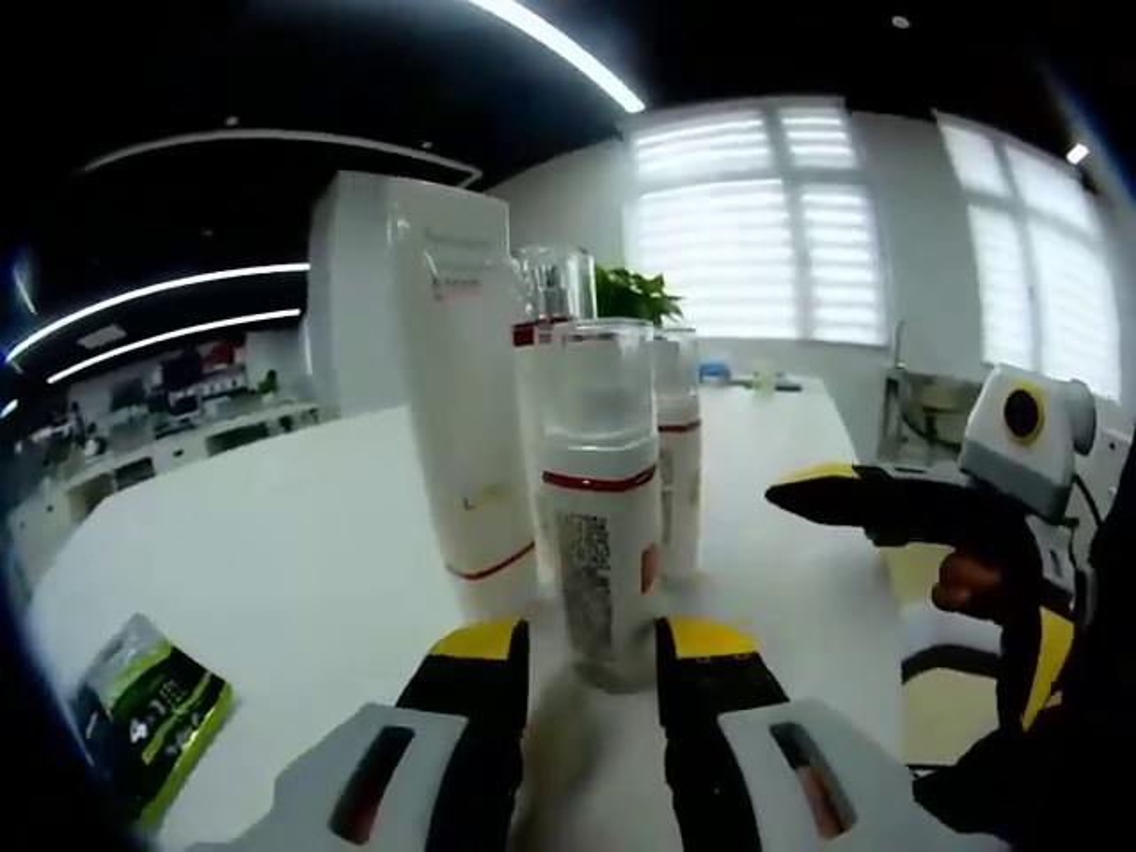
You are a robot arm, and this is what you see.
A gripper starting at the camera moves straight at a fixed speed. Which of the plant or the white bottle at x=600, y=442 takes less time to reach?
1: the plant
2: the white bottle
2
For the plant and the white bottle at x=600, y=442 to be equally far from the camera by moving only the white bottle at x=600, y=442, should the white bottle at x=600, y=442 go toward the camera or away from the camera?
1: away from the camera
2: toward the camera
1
